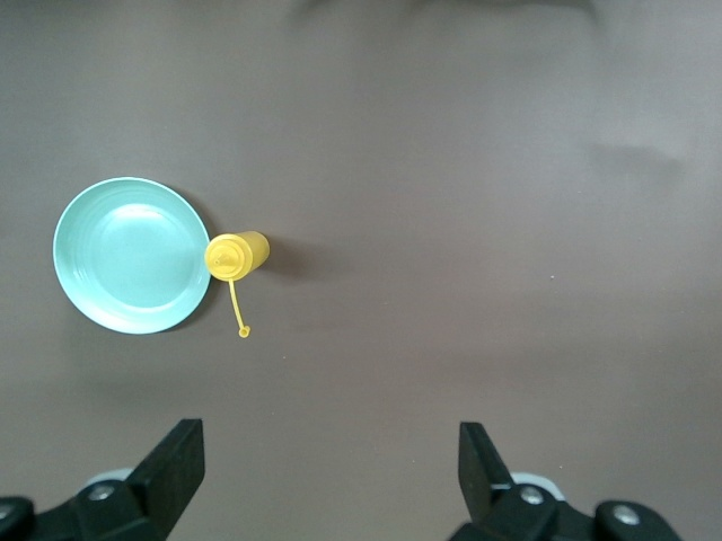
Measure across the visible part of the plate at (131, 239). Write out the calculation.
Real span ≈ 19.7 cm
Opposite edges: (131, 178), (131, 333)
Span in pixels = 333 - 178 = 155 px
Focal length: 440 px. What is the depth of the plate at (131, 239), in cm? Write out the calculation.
Depth = focal length × real span / span in pixels = 440 × 19.7 / 155 = 55.9 cm
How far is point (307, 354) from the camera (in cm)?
59.7
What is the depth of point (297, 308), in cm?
58.8
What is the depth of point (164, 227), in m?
0.562
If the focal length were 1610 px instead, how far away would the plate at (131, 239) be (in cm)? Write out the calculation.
Depth = focal length × real span / span in pixels = 1610 × 19.7 / 155 = 204.6 cm
